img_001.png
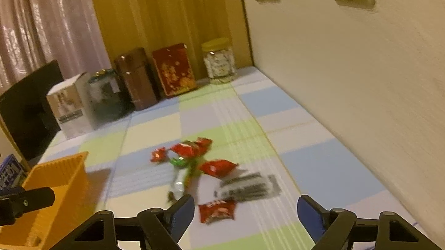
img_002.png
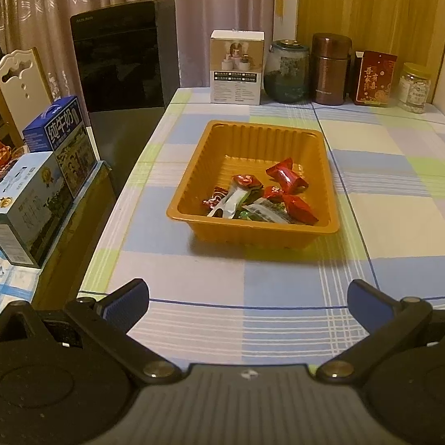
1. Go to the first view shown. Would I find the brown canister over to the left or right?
left
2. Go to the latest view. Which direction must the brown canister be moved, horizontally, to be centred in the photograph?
left
